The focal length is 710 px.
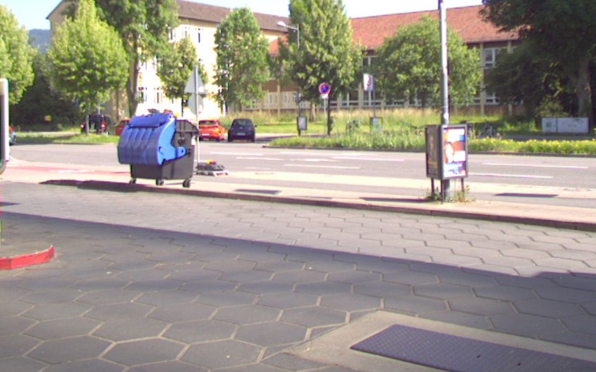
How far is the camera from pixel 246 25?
234 ft

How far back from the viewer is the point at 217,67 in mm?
71176

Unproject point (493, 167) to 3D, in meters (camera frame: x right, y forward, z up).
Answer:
(6.10, 22.43, 0.60)

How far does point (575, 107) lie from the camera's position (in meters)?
44.8

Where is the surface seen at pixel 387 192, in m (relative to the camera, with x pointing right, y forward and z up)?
(1.82, 14.58, -0.11)

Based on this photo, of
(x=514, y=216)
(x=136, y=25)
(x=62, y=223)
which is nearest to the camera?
(x=514, y=216)

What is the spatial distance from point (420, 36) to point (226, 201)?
48.4 metres

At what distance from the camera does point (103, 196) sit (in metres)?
13.6

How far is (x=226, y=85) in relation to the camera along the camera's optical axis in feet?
239

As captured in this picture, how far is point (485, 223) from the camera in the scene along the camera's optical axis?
9471 mm

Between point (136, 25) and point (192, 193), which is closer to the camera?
point (192, 193)

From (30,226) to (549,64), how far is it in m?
41.3

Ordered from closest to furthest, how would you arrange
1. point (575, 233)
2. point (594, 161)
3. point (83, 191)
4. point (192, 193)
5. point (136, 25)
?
point (575, 233), point (192, 193), point (83, 191), point (594, 161), point (136, 25)

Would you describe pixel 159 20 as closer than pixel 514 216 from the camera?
No

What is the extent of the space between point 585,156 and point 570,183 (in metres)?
7.62

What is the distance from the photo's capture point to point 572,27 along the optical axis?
3671 cm

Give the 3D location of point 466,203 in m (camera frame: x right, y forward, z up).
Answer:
(2.86, 12.23, -0.27)

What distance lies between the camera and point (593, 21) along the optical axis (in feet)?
120

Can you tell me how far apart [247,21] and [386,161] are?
49.5m

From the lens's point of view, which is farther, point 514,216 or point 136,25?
point 136,25

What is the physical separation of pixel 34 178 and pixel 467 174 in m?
11.3

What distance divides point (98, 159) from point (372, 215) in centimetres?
2176

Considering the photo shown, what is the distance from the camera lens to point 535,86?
151 ft
